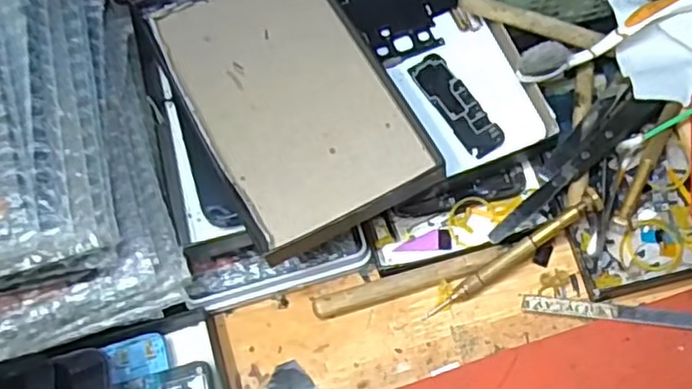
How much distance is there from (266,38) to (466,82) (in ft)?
0.368

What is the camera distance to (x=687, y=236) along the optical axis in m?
0.337

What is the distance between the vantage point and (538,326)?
33.4cm

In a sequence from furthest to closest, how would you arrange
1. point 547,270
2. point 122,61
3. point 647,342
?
point 122,61 > point 547,270 > point 647,342

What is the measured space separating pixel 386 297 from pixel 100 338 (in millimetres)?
140

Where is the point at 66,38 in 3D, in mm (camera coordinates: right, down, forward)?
(-128, -72, 347)

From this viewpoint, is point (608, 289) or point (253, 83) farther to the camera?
point (253, 83)

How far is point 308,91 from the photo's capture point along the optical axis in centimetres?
36.4

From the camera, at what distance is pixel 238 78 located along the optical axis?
1.217 feet

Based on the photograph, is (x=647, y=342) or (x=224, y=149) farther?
(x=224, y=149)

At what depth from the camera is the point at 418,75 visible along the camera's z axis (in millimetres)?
392

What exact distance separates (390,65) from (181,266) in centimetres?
16.4

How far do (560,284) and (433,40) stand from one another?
0.162 meters

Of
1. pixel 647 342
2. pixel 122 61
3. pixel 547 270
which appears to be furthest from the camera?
pixel 122 61

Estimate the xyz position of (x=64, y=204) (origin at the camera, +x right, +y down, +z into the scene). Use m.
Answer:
(-0.111, 0.005, 0.290)

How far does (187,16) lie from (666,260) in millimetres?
289

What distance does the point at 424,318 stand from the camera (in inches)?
13.70

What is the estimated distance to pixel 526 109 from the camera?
37.0 cm

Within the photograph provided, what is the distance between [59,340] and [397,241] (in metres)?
0.170

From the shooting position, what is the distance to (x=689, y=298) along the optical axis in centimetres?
32.2

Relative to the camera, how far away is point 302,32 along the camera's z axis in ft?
1.247

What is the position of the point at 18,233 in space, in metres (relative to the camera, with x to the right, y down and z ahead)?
(-0.121, 0.016, 0.273)

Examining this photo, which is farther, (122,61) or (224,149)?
(122,61)
